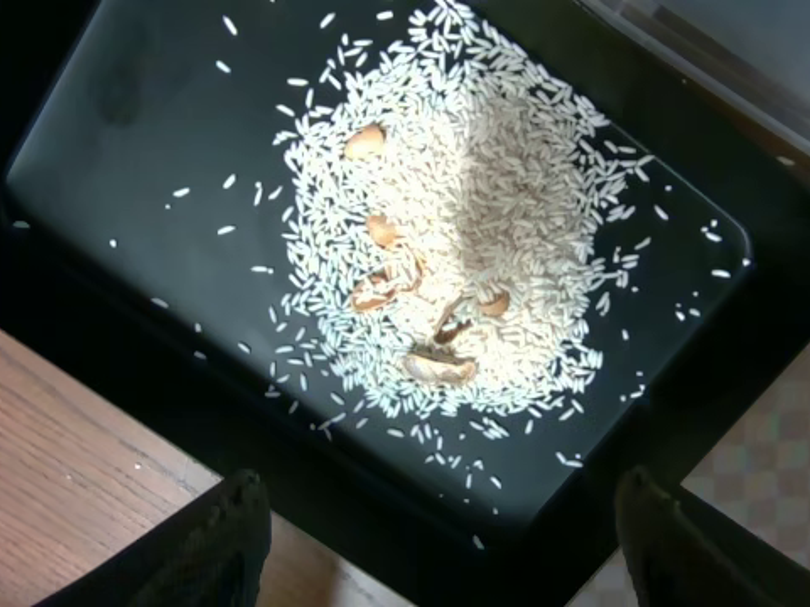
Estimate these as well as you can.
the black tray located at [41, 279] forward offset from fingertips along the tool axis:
11.7cm
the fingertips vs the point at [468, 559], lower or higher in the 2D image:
higher
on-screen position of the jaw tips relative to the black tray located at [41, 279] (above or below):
below
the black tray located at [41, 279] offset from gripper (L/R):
14.9cm to the left
